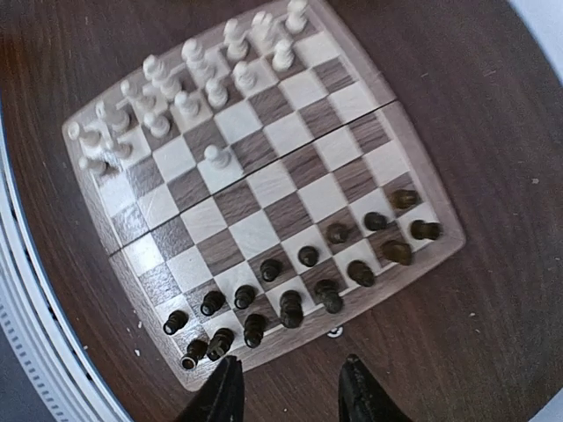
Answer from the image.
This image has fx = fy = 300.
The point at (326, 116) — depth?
approximately 24 centimeters
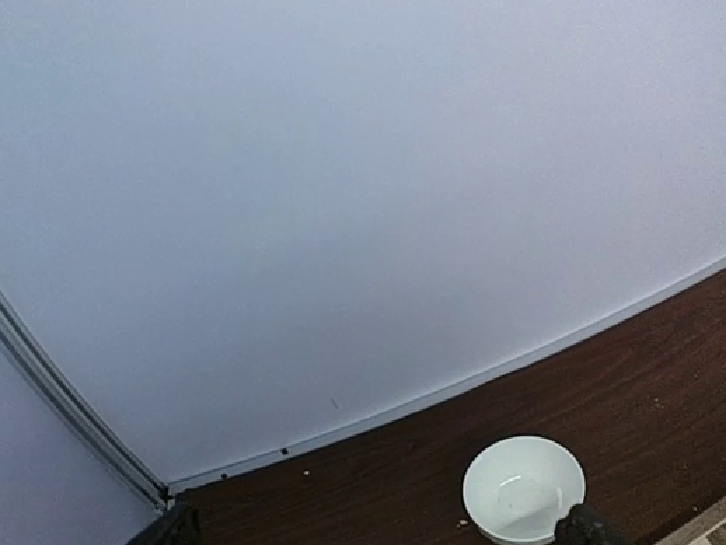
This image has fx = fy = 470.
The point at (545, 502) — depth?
approximately 41 centimeters
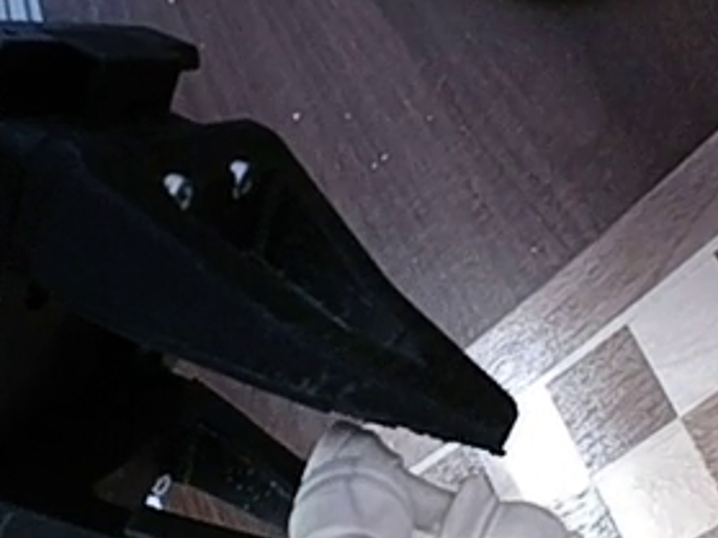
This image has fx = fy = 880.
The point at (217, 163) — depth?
approximately 15 centimeters
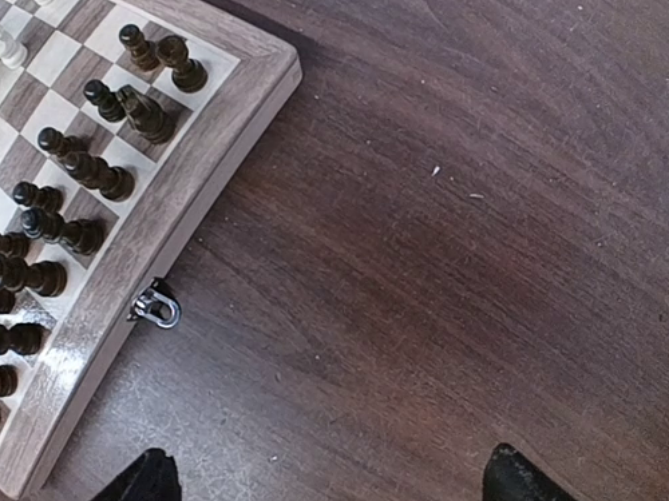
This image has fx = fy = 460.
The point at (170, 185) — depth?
approximately 20 centimeters
